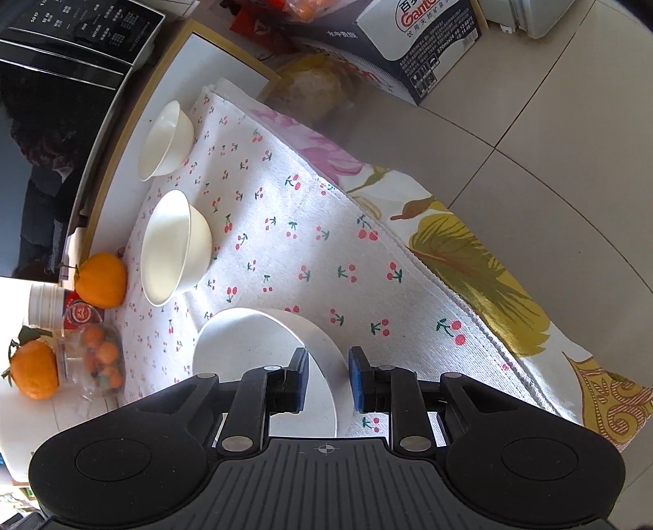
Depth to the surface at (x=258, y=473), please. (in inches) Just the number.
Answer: 1.9
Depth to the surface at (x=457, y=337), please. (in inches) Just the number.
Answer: 5.9
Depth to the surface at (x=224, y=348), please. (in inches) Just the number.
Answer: 7.2
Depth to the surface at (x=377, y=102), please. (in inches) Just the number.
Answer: 21.6
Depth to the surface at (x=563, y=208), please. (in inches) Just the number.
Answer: 13.8
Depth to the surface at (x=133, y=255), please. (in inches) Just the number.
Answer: 16.5
